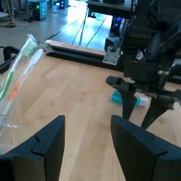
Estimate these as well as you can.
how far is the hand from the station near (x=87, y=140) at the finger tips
The gap from the gripper tips to the station near (x=87, y=140) is around 8.8 inches.
